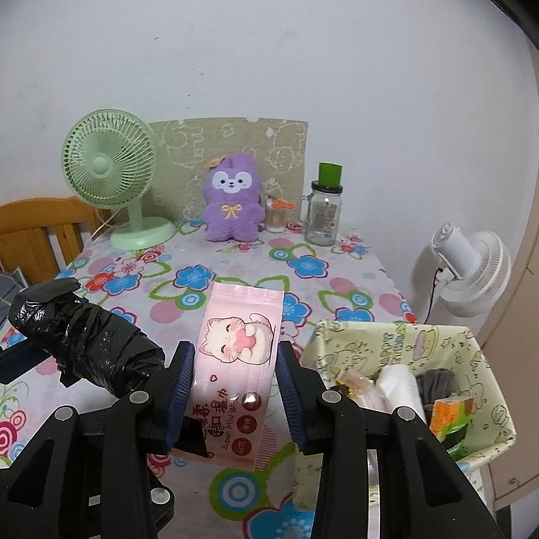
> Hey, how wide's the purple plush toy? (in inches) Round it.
5 inches
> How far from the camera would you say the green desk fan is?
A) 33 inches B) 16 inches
B)
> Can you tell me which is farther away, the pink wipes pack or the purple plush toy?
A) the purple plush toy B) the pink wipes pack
A)
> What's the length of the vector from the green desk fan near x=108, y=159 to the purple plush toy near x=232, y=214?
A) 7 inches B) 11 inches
B)
